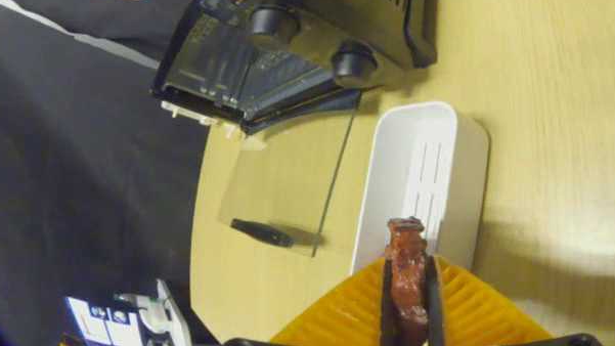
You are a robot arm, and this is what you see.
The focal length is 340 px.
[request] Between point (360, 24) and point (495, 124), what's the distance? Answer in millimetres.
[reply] 126 mm
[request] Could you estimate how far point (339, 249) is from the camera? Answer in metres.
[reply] 0.320 m
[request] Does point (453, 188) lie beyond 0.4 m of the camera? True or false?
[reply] False
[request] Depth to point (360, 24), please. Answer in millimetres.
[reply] 201 mm
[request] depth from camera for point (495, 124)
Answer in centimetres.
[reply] 19.8 cm
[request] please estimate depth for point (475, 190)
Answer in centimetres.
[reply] 18.2 cm
